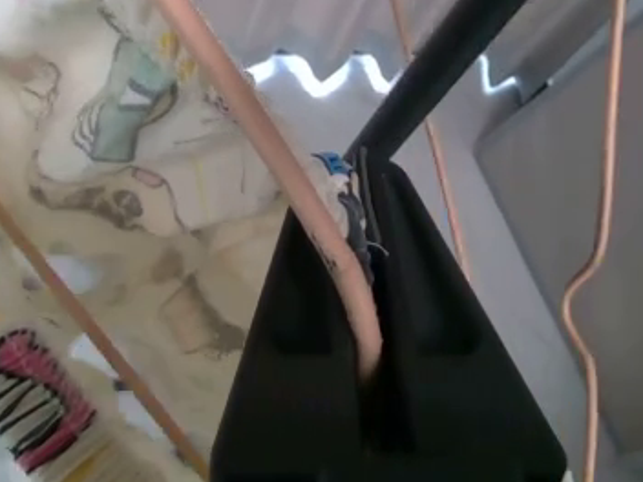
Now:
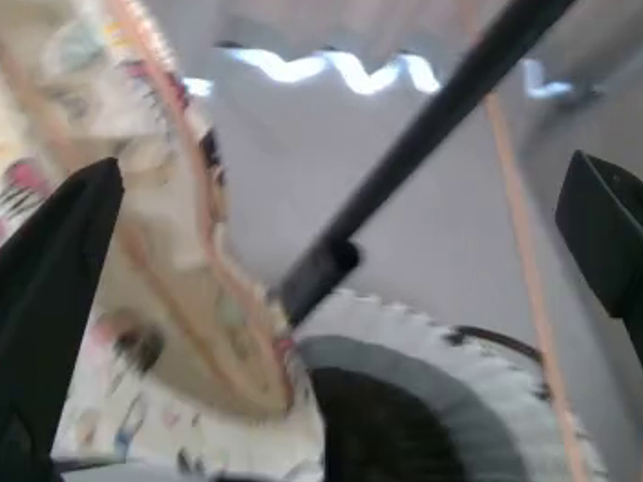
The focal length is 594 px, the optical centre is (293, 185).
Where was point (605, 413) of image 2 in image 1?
[567, 400]
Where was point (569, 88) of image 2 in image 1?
[519, 84]
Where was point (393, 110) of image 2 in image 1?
[348, 111]
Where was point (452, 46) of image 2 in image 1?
[399, 48]
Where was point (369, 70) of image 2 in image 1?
[321, 75]
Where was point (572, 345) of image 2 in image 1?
[533, 336]
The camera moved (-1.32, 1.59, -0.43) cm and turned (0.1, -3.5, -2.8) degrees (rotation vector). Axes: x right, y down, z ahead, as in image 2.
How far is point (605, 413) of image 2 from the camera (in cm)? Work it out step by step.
In image 1: (567, 400)
Lens distortion: small
Without the rotation = (567, 400) rotated by (-0.1, 3.5, 2.8) degrees = (601, 422)
Shift in y = 422 − 413 = 9 px, too small to triangulate
Depth by eye ≈ 129.9 cm
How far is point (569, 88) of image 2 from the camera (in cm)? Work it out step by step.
In image 1: (519, 84)
Lens distortion: small
Without the rotation = (519, 84) rotated by (-0.1, 3.5, 2.8) degrees = (566, 95)
Shift in y = 95 − 88 = 7 px, too small to triangulate
Depth by eye ≈ 161.2 cm
